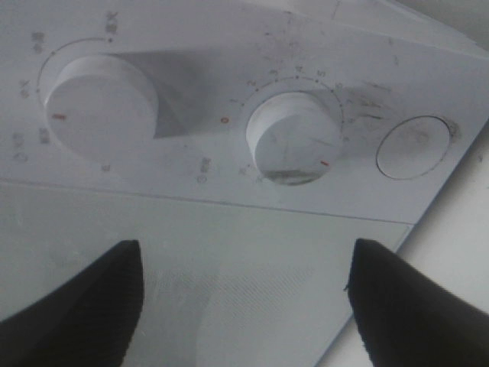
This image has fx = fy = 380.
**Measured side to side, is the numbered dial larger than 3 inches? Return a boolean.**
False

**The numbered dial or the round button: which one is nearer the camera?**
numbered dial

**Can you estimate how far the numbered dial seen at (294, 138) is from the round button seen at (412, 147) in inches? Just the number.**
2.7

